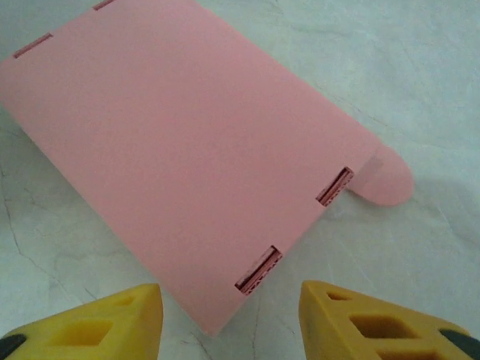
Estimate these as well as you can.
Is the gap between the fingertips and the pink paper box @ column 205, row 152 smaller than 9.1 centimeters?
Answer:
yep
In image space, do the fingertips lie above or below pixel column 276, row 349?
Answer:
above
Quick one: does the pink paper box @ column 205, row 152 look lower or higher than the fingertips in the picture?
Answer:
higher
